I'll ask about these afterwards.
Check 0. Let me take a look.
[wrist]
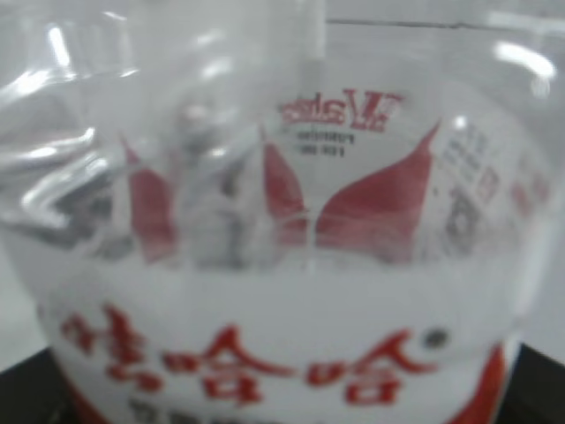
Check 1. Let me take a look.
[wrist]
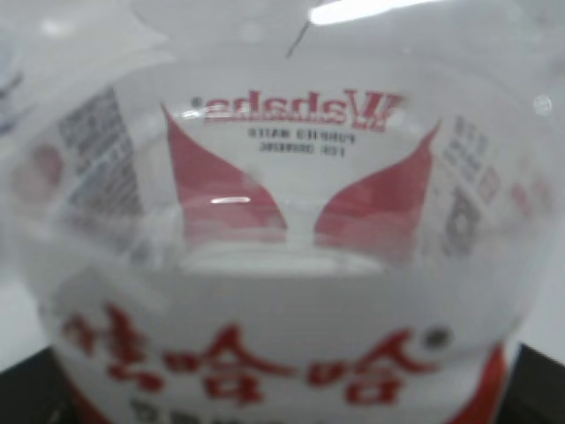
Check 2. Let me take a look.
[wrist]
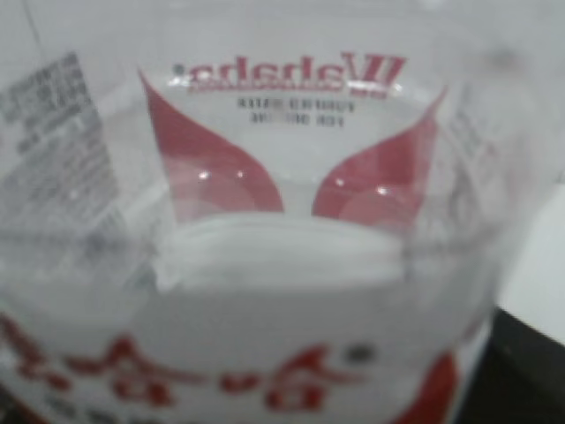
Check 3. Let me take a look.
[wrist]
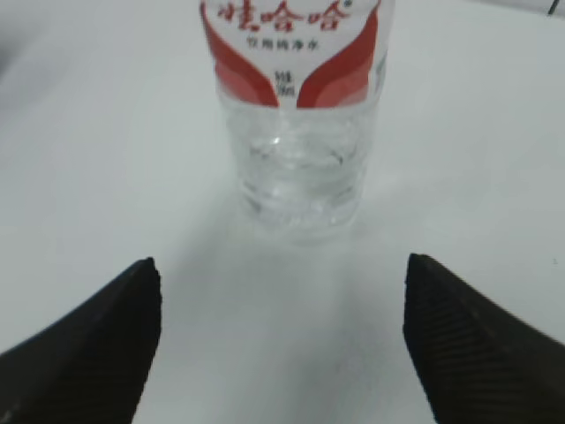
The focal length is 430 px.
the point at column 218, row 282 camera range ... 0.233 m.
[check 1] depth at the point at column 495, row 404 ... 0.060 m.
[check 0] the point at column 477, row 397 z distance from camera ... 0.064 m.
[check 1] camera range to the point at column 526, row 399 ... 0.060 m.
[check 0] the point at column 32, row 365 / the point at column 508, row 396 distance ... 0.073 m.
